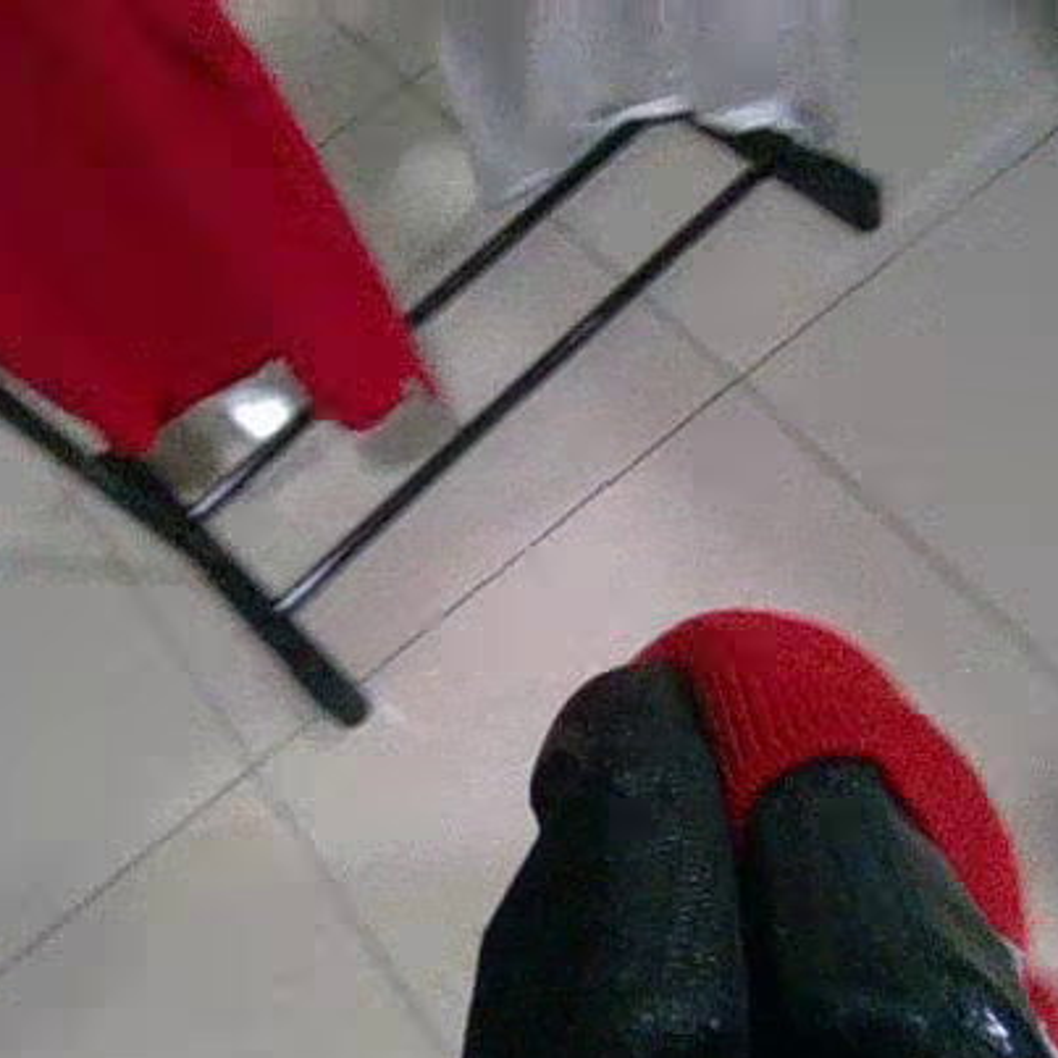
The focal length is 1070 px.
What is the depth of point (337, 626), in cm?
96.1
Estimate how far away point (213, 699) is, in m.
0.95
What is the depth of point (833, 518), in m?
0.91
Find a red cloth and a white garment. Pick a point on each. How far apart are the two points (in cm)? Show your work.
Red cloth: at (786, 694), depth ~ 7.7 cm
White garment: at (775, 80), depth ~ 97.7 cm
Difference in the image plane ~ 52.5 cm
Depth difference = 97.7 - 7.7 = 90.0 cm
Straight-line distance = sqrt(difference in the image plane**2 + depth difference**2) = sqrt(52.5**2 + 90.0**2) = 104.2 cm
